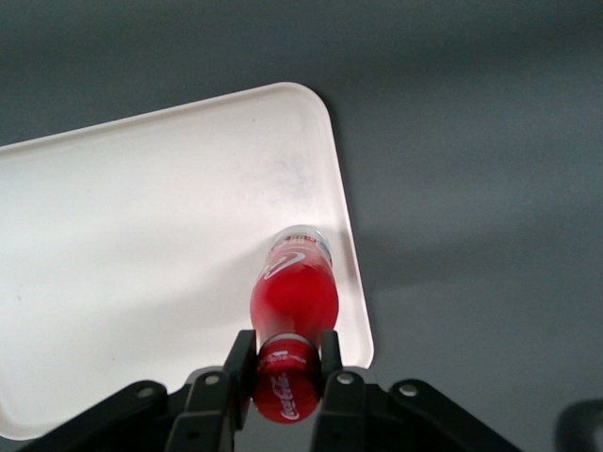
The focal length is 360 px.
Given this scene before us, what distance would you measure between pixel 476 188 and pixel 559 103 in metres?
0.092

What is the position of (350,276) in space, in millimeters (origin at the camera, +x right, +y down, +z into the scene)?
(38, 44, 317)

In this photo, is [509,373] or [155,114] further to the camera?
[509,373]

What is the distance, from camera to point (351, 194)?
11.97 inches

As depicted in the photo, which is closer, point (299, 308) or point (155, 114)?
point (299, 308)

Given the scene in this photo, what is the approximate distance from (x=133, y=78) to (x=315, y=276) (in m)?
0.220

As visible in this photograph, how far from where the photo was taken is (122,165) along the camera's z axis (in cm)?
29.8

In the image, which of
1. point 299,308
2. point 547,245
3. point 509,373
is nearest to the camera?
point 299,308

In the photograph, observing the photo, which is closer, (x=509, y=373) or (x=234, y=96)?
(x=234, y=96)

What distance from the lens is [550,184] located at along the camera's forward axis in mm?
301

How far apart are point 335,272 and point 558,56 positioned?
9.68 inches

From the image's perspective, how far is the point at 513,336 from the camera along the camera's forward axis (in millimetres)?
331

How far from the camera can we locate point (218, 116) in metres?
0.290

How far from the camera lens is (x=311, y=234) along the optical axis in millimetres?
286

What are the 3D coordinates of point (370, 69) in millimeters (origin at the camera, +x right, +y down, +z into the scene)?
(51, -123, 283)

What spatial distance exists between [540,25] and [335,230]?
0.223m

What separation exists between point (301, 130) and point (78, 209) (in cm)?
20.0

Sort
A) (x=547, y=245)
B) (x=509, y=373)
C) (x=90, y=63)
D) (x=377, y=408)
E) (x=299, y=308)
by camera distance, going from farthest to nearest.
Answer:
(x=509, y=373)
(x=547, y=245)
(x=90, y=63)
(x=299, y=308)
(x=377, y=408)

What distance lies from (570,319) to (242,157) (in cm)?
32.6

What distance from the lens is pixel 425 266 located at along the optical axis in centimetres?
31.7

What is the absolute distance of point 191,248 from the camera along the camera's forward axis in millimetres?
313

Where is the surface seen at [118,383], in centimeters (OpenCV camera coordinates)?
(-17.8, 15.0, 34.2)

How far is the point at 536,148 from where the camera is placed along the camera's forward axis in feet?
0.968
